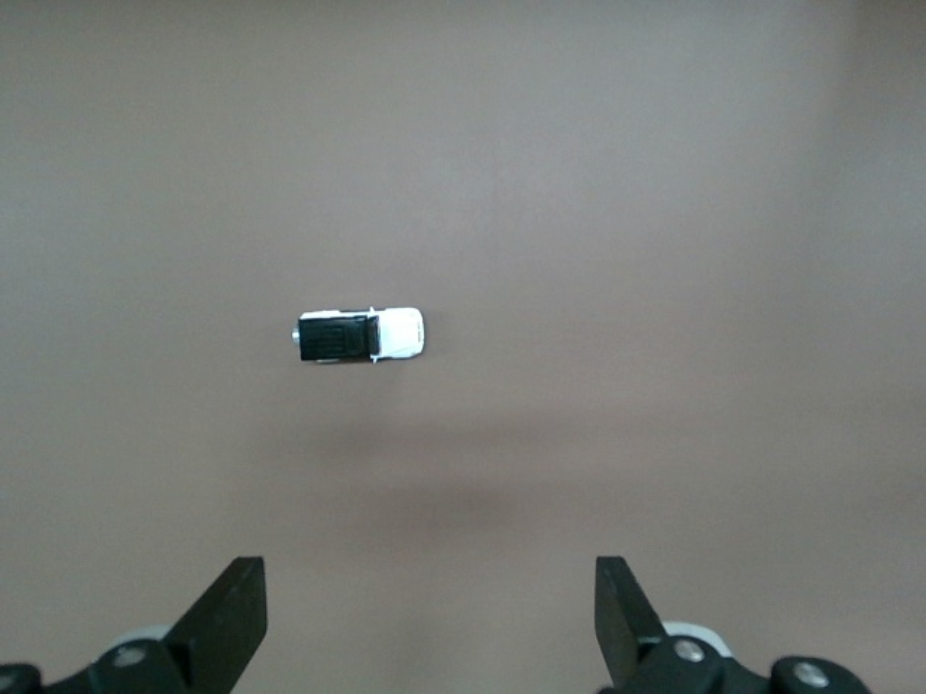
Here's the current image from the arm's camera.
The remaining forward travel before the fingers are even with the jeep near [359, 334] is 41 centimetres.
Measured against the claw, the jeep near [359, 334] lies left.
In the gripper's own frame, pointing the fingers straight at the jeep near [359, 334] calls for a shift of 10 centimetres to the left and 5 centimetres up.
